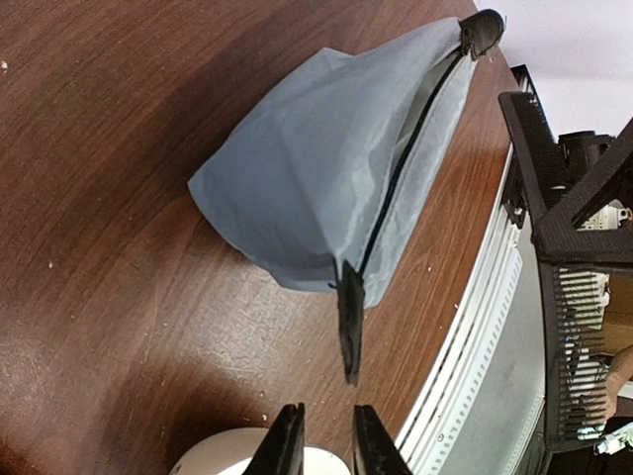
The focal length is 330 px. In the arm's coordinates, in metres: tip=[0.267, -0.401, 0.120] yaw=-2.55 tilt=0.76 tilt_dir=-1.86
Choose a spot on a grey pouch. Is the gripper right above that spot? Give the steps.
Grey pouch: pixel (315, 187)
Going straight down, the gripper lands at: (217, 341)
Error right in the image: about 0.005 m
Error up in the image: about 0.074 m
Image right, in the arm's axes = (cos(yaw), sin(yaw)) = (cos(-2.55), sin(-2.55)) = (-0.830, -0.558)
Image up, in the arm's axes = (-sin(yaw), cos(yaw)) = (0.558, -0.830)
Move = error right * image right + error up * image up = 0.005 * (-0.830, -0.558) + 0.074 * (0.558, -0.830) = (0.037, -0.064) m
New position = tip + move = (0.267, -0.401) + (0.037, -0.064) = (0.304, -0.465) m
Distance to move = sqrt(0.037^2 + (-0.064)^2) = 0.074 m
Lined up (within 0.02 m)? 0.074 >= 0.02, so no
